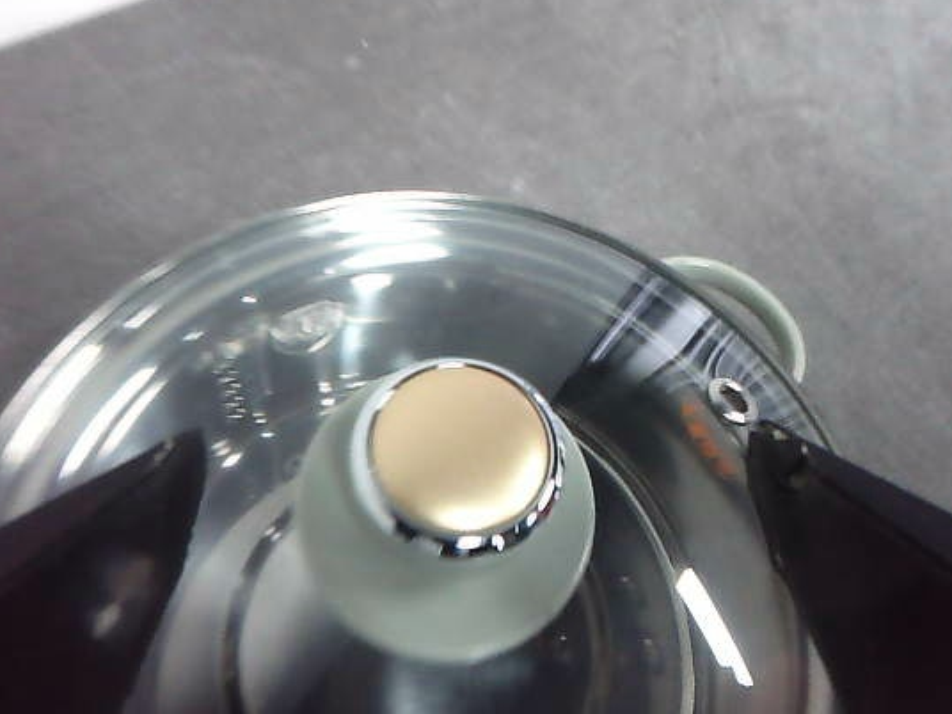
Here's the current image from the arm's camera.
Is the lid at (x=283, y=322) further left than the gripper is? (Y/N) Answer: Y.
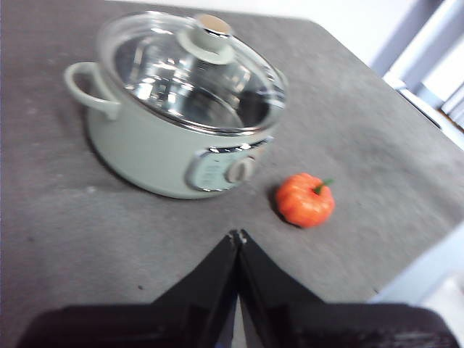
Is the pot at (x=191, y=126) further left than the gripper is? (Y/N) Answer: Y.
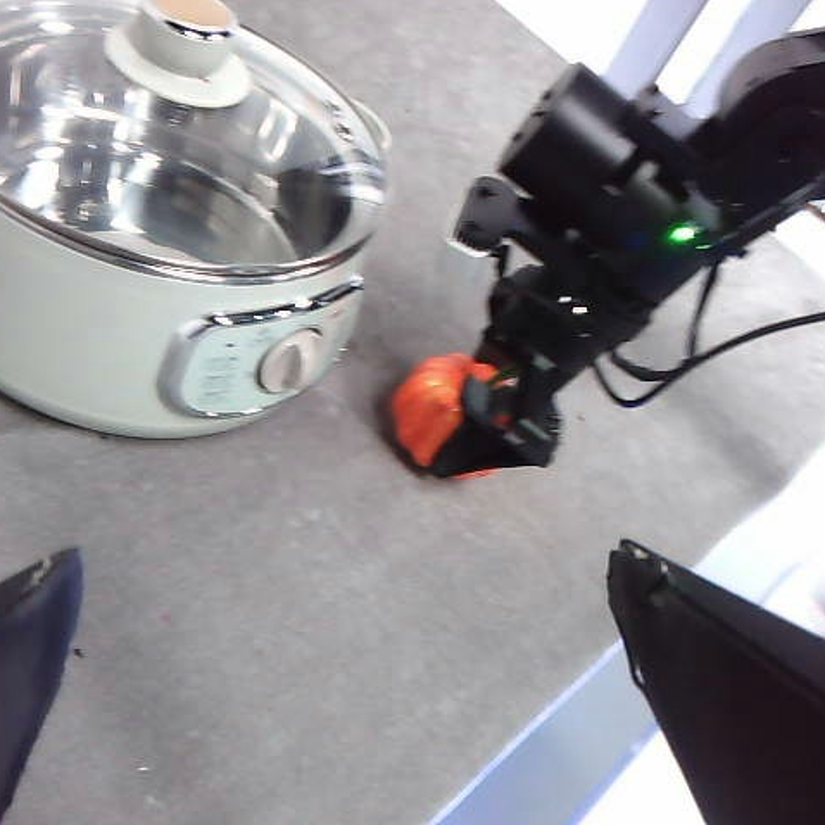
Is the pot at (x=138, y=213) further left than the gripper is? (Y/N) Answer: Y.
